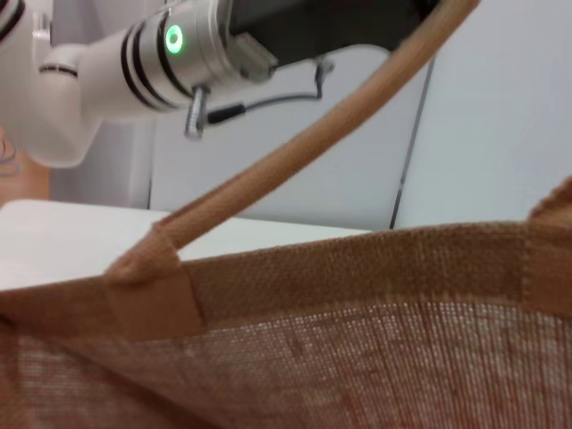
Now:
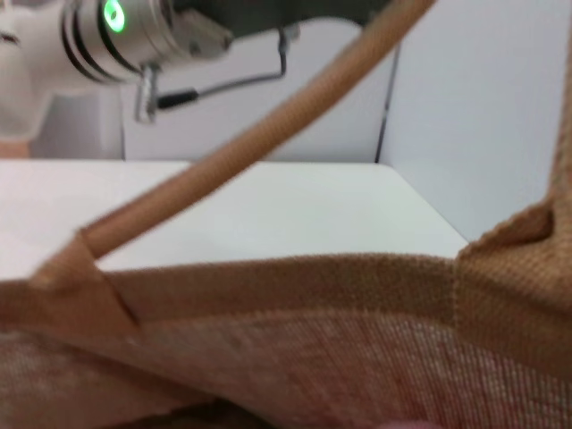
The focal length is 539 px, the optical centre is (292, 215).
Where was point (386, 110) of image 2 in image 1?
[402, 183]
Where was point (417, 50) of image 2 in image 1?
[437, 128]
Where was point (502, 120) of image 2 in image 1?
[523, 194]
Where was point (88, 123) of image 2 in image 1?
[119, 171]
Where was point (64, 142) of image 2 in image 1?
[92, 188]
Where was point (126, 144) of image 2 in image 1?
[152, 194]
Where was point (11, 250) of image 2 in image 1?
[36, 282]
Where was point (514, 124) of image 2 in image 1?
[535, 198]
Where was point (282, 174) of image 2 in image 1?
[300, 235]
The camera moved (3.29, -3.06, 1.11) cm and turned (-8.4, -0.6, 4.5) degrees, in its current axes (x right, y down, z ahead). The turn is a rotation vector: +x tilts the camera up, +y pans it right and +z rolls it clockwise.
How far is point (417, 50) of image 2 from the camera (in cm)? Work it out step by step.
Match in image 1: (437, 128)
Lens distortion: small
Corrected for the turn = (437, 128) rotated by (8.4, 0.6, -4.5) degrees = (438, 32)
Disparity in x = 438 - 417 = 21 px
Pixels from centre = 438 - 292 = 146 px
Depth = (focal length · move right - pixels from centre · move ahead) / disparity = (539 · 3.29 - 146 · 1.11) / 21 = (1773.31 - 162.06) / 21 = 1611.25 / 21 = 76.7 cm
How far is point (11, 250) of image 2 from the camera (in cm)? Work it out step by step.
Match in image 1: (36, 282)
Lens distortion: small
Corrected for the turn = (36, 282) rotated by (8.4, 0.6, -4.5) degrees = (48, 222)
Disparity in x = 48 - 11 = 37 px
Pixels from centre = 48 - 292 = -244 px
Depth = (focal length · move right - pixels from centre · move ahead) / disparity = (539 · 3.29 - (-244) · 1.11) / 37 = (1773.31 - (-270.84)) / 37 = 2044.15 / 37 = 55.2 cm
